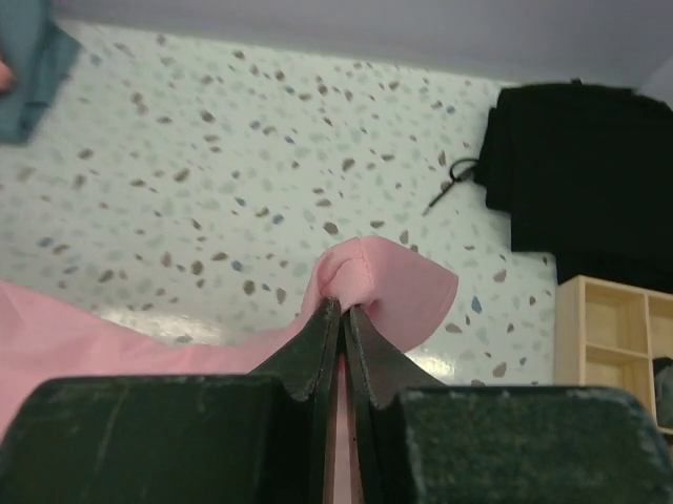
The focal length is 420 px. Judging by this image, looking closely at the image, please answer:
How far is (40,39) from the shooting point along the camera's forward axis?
586 millimetres

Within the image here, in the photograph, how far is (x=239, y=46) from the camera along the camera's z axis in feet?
2.139

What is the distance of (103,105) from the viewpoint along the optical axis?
1.960ft

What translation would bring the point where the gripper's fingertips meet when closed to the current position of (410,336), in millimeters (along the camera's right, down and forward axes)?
(28, 14, 20)

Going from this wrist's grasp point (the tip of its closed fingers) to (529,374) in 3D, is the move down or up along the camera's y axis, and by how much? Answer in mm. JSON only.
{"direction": "down", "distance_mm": 121}

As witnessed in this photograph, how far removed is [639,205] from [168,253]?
0.593 m

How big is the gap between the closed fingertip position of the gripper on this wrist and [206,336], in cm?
38.2

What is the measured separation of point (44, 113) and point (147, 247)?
0.271 metres

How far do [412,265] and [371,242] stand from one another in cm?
2.1

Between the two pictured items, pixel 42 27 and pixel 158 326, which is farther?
pixel 42 27

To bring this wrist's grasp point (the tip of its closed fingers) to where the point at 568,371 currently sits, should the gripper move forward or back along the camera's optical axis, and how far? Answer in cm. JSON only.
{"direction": "forward", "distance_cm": 31.9}

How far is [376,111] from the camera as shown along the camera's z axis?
621 millimetres

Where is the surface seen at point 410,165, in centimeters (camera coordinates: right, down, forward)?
(9.4, -13.3, 59.0)

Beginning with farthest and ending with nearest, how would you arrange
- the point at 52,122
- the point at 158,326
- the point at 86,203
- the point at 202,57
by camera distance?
the point at 202,57 > the point at 52,122 > the point at 86,203 > the point at 158,326

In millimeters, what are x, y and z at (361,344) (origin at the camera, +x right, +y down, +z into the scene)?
(4, 21, 100)

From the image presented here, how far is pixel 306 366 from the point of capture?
86mm

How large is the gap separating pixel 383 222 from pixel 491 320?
0.613 feet

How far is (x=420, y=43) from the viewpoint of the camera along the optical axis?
0.647m

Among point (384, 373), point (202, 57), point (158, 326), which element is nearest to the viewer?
point (384, 373)

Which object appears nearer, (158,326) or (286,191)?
(158,326)

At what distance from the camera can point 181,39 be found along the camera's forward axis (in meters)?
0.651

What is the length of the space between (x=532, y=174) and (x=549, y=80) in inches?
10.24

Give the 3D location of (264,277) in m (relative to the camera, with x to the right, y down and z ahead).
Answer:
(-0.100, 0.024, 0.518)

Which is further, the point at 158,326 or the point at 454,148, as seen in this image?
the point at 454,148

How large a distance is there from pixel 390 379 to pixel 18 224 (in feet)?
2.035

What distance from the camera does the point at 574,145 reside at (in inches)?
21.13

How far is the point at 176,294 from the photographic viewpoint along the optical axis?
503 millimetres
